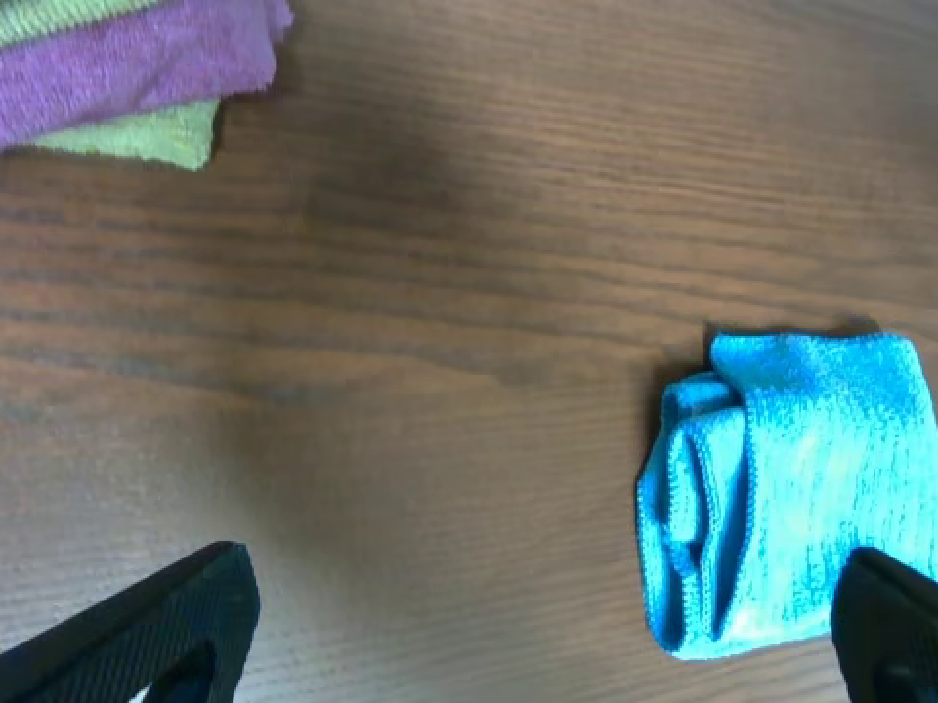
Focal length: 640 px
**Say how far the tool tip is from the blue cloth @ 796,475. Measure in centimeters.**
approx. 19.8 centimeters

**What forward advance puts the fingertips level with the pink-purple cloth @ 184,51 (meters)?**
approx. 0.115 meters

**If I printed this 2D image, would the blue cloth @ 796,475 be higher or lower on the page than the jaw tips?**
higher

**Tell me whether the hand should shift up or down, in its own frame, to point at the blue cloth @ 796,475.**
down

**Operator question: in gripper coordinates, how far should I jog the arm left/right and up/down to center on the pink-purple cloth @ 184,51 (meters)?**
left 0.094 meters, up 0.071 meters

